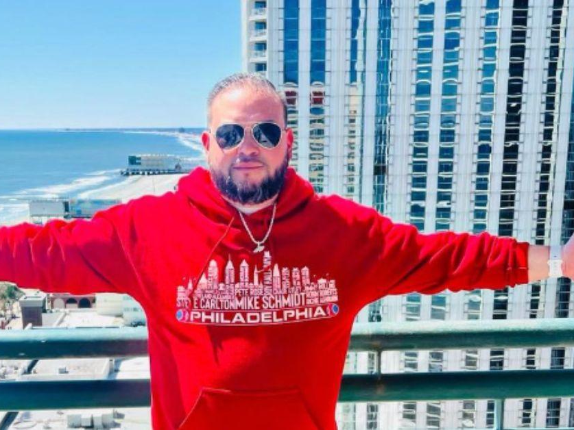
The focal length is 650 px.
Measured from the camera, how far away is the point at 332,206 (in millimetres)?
1742

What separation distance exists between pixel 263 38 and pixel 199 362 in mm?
22521

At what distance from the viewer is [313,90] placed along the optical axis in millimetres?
19782

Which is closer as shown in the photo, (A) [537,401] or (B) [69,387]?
(B) [69,387]

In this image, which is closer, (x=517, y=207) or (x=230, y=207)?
(x=230, y=207)

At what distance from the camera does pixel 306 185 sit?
1.74 m

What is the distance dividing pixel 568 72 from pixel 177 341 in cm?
2014

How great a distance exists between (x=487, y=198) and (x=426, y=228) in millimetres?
1965

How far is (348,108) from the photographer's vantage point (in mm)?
19715

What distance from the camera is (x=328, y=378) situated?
1665mm

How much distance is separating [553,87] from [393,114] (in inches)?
181

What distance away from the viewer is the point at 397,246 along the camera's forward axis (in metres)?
1.71

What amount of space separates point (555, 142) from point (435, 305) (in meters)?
5.90

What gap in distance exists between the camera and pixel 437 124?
19.4 m

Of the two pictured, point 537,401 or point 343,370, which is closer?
point 343,370

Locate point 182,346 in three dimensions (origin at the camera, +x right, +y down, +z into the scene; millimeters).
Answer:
(-260, 329, 1608)

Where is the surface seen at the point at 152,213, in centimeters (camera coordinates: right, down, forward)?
(-35, 0, 167)

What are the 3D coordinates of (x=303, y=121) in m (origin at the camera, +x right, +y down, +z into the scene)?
(0.49, -2.81, 19.62)

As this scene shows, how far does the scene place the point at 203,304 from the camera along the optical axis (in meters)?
1.59

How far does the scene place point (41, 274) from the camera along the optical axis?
1625 mm

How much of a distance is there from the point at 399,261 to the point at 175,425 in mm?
711
